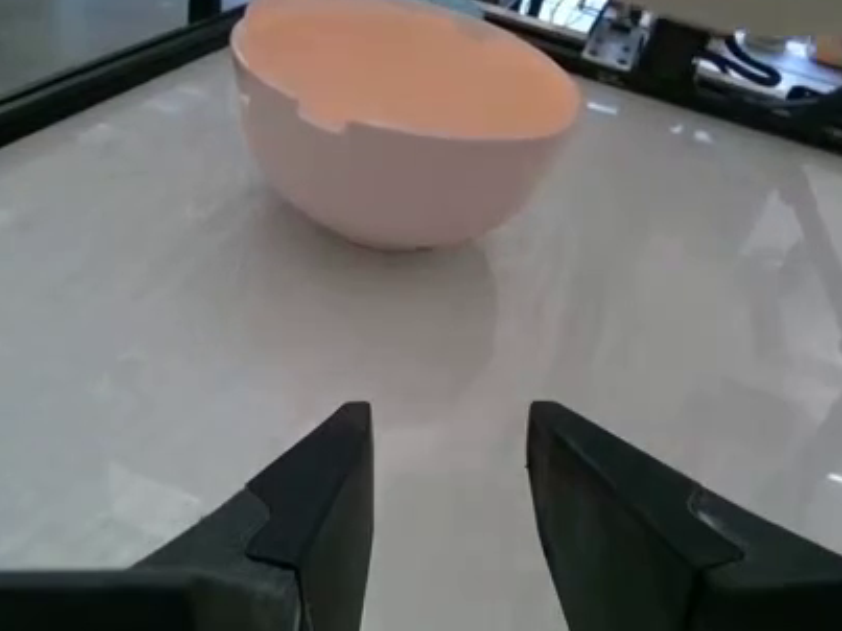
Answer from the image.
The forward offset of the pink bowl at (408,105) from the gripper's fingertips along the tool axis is 342 mm.
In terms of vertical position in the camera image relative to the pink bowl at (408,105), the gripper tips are further down.
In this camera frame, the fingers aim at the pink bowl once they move up.
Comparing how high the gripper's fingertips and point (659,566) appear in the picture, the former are higher.
